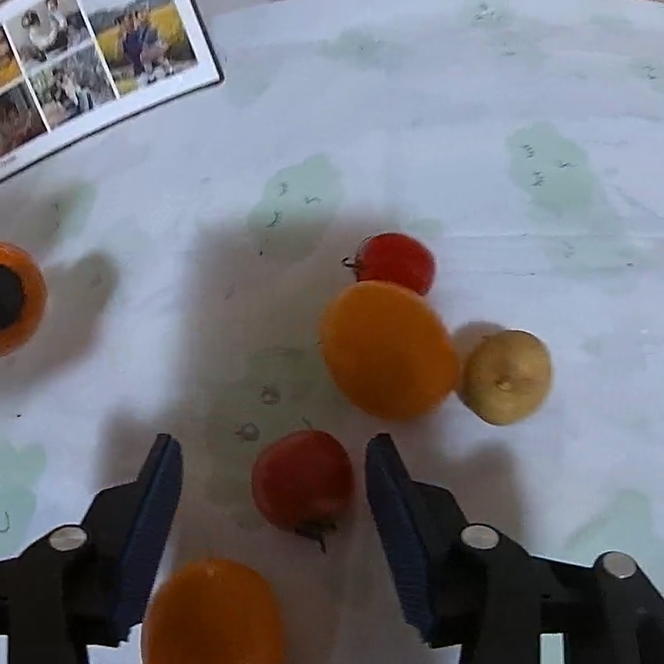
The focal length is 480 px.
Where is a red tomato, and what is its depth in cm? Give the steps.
Pixel: (303, 476)
Opposite edges: (279, 526), (326, 433)
Size in pixels = √((326 - 279)² + (526 - 433)²) = 104 px
Actual size ≈ 2.8 cm
Depth = focal length · actual size / size in pixels = 480 · 2.8 / 104 = 12.9 cm
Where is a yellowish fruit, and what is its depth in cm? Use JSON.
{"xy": [508, 376], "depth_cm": 12.0}
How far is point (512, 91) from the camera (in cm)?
23.2
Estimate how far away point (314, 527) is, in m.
0.118
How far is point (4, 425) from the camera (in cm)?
19.0
